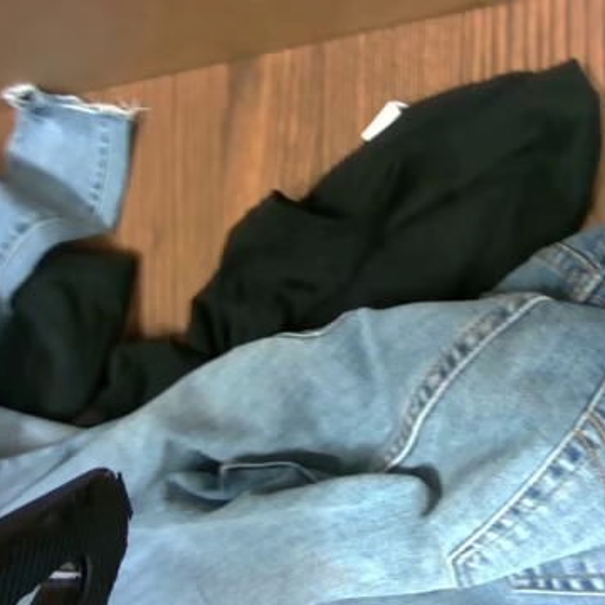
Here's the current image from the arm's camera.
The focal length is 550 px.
For alignment with the jeans at (397,459), what lateral step should the arm take?
Right by 0.7 centimeters
Tell me how much farther the gripper must advance to line up with the jeans at (397,459).
A. 5.1 centimeters
B. 8.0 centimeters
C. 12.6 centimeters
D. 20.0 centimeters
C.
